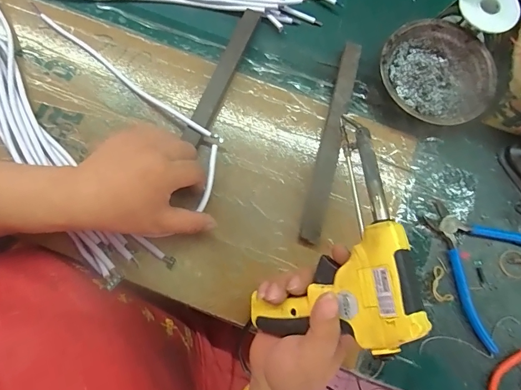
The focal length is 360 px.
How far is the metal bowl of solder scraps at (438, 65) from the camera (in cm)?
42.0
